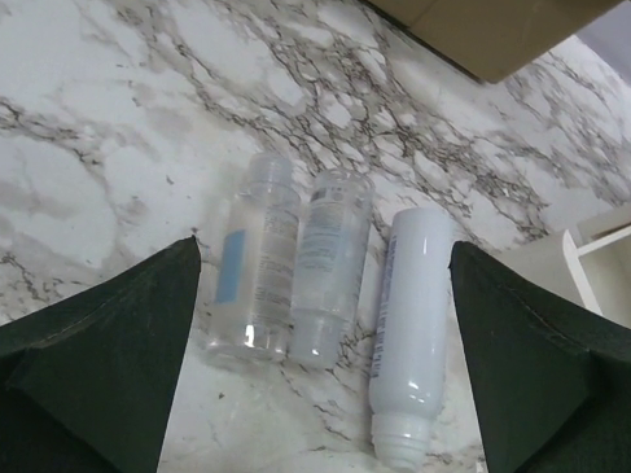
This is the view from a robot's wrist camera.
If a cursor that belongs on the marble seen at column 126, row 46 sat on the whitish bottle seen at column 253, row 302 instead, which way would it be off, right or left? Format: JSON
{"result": "right"}
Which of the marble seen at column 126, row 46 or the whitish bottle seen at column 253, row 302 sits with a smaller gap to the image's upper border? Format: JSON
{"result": "the marble"}
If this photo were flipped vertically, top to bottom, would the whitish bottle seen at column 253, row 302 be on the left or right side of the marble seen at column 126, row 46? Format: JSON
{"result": "right"}
